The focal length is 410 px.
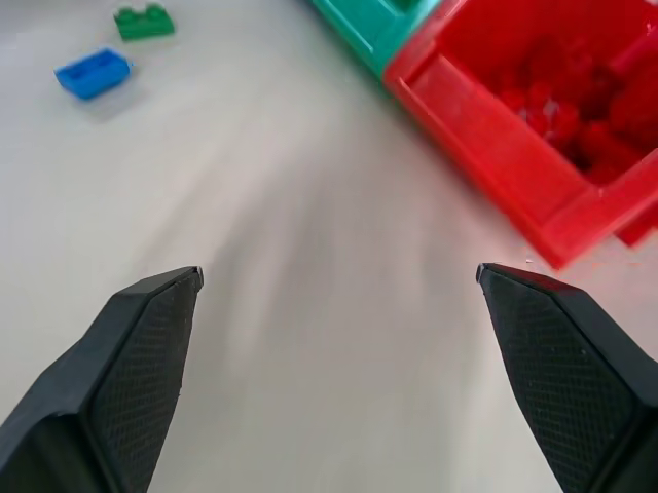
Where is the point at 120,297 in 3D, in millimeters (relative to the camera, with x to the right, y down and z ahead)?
(-37, 10, 74)

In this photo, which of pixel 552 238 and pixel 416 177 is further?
pixel 416 177

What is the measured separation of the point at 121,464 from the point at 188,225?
12.6 cm

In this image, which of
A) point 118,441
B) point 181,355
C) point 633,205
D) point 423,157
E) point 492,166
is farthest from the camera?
point 423,157

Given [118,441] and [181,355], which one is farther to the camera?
[181,355]

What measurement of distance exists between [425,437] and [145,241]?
0.131 m

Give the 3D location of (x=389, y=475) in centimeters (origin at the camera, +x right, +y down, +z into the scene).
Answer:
(2.0, 6.9, 12.1)

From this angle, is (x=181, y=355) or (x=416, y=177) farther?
(x=416, y=177)

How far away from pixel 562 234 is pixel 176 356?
0.138 m

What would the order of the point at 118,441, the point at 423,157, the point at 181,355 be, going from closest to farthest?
the point at 118,441 < the point at 181,355 < the point at 423,157

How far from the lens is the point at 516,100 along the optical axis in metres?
0.201

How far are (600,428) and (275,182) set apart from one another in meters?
0.160

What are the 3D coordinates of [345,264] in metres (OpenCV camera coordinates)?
(0.009, 0.008, 0.171)

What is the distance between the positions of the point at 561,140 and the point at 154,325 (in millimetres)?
186

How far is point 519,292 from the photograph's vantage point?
0.085 m

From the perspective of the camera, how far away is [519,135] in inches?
6.39

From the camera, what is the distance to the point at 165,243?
6.73 inches

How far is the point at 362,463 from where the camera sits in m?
0.123

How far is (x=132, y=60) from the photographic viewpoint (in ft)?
0.806

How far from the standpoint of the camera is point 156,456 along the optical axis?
0.242ft

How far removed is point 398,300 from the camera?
161mm

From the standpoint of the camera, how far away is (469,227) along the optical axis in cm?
18.5

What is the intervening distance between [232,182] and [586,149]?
16.2 cm
